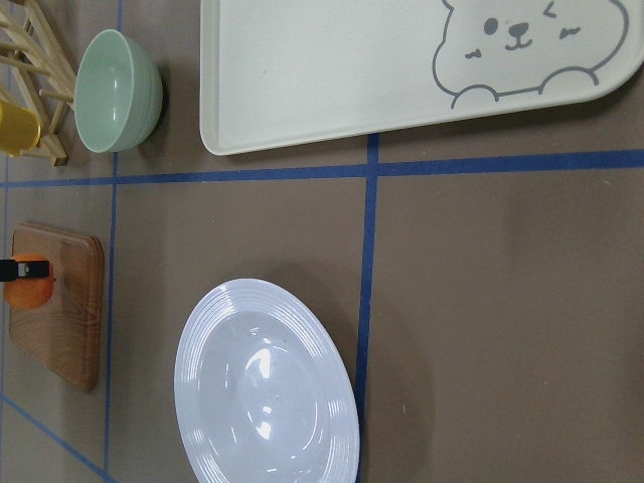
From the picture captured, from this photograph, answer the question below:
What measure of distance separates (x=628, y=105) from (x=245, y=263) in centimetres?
32.8

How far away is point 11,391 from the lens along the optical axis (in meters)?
0.840

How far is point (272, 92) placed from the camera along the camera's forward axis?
42.4 centimetres

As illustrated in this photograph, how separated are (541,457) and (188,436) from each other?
0.317 metres

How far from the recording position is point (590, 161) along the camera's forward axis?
268 millimetres

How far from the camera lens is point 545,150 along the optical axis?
282mm

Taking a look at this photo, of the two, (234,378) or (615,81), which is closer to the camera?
(615,81)

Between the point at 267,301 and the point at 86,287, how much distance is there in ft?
1.216

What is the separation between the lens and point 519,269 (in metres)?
0.292

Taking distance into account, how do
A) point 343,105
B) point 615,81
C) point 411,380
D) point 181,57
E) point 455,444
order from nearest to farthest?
point 615,81, point 455,444, point 411,380, point 343,105, point 181,57

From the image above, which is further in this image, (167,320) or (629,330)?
(167,320)

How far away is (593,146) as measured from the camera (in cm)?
26.6

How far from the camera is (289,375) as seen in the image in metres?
0.406

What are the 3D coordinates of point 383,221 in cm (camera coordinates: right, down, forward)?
(4.7, -1.4, 35.4)

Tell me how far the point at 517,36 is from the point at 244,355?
0.341 meters

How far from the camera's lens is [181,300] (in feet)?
1.694

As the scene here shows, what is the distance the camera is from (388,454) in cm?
35.1

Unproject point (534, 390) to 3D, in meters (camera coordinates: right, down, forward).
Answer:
(0.131, 0.093, 0.287)

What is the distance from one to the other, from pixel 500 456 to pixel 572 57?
25.0 cm

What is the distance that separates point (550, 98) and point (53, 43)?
72.9 cm

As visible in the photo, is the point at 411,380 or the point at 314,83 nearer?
the point at 411,380

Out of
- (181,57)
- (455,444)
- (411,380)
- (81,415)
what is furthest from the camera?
(81,415)

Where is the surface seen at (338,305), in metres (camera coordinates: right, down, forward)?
(0.013, 0.054, 0.380)
